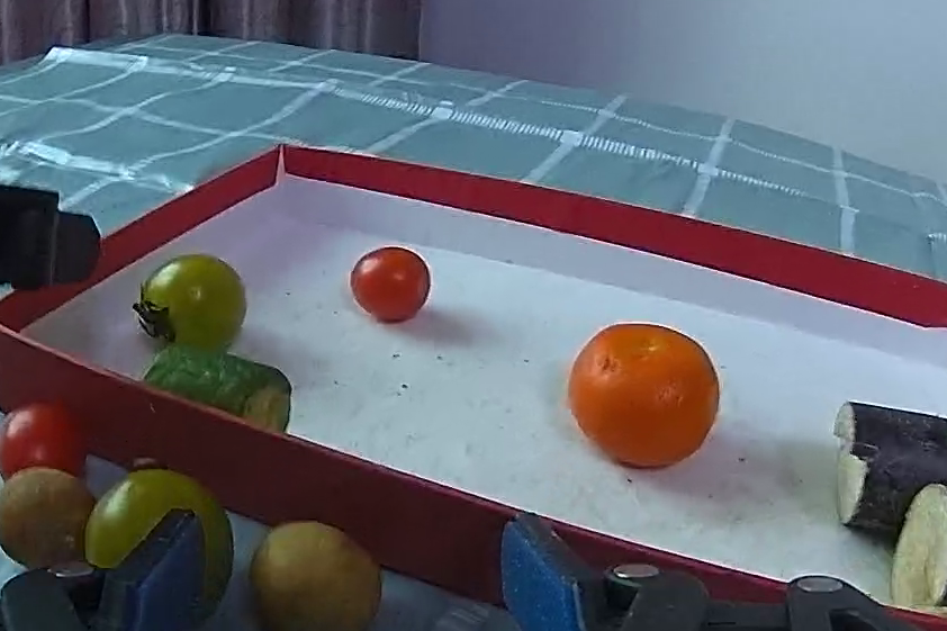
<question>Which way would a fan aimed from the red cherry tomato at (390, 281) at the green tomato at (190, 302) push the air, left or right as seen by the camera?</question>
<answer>left</answer>
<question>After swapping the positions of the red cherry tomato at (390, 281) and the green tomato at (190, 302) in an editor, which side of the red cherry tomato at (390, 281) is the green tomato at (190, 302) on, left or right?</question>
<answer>right</answer>
